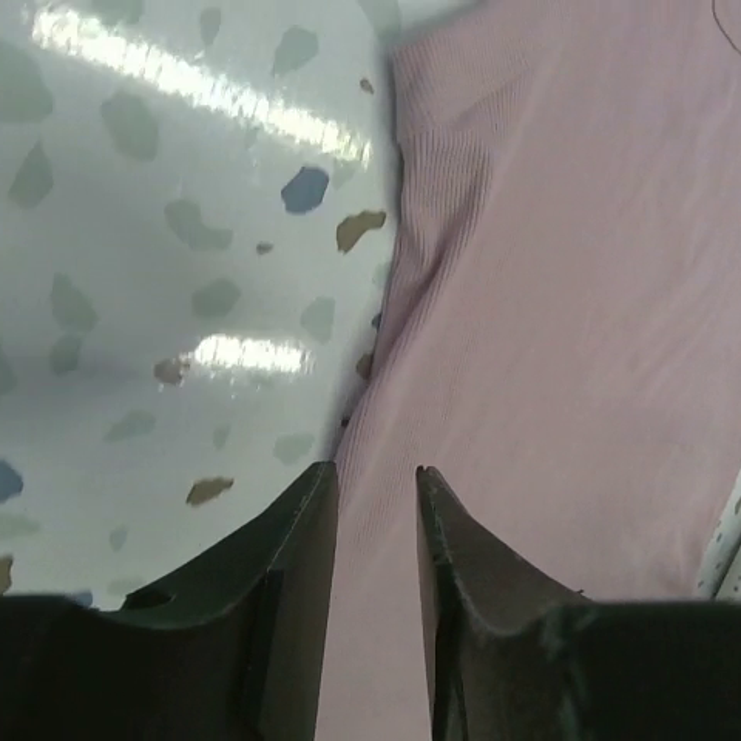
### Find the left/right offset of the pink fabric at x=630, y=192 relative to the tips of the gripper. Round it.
Right 4 in.

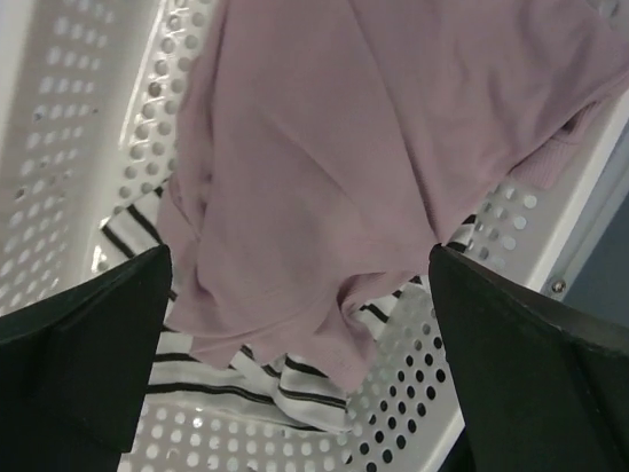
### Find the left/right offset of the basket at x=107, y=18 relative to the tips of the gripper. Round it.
Left 3 in.

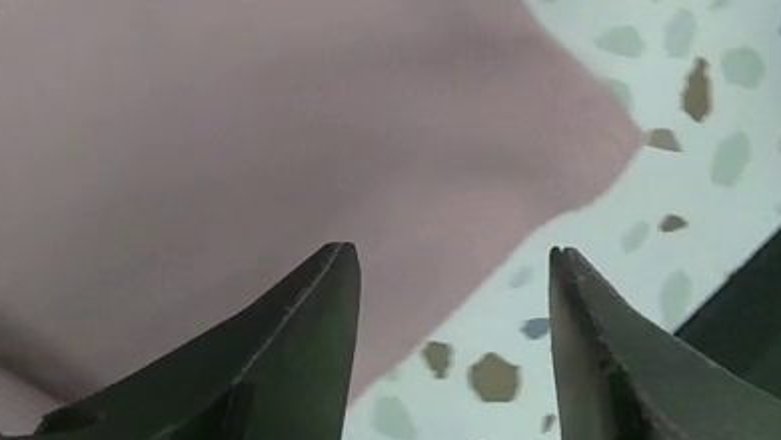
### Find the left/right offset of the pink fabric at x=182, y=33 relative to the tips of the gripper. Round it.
Left 3 in.

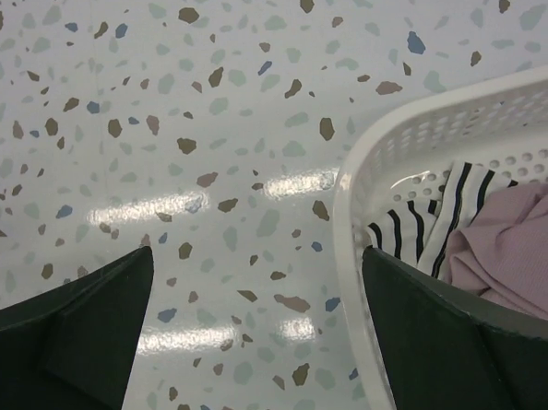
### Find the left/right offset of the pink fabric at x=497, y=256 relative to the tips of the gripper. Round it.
Right 6 in.

